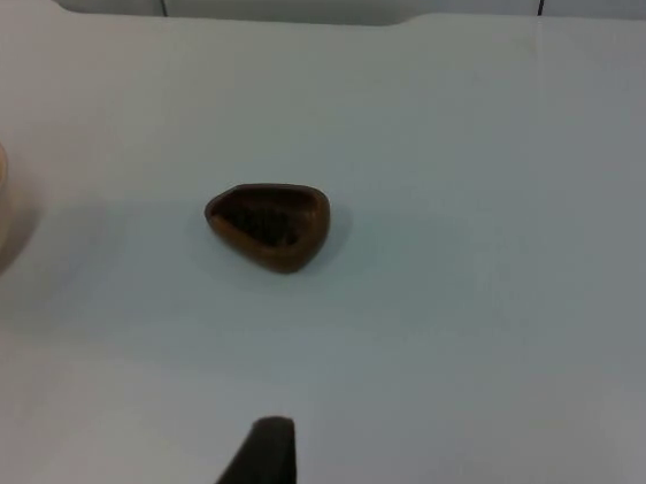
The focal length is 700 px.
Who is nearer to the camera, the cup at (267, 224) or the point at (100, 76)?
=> The cup at (267, 224)
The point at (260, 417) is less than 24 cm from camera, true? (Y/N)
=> N
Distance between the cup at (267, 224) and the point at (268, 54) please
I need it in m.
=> About 0.249 m
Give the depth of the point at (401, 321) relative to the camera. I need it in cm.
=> About 47.4 cm
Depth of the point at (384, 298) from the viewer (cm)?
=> About 48.9 cm
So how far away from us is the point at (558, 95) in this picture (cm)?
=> About 63.6 cm
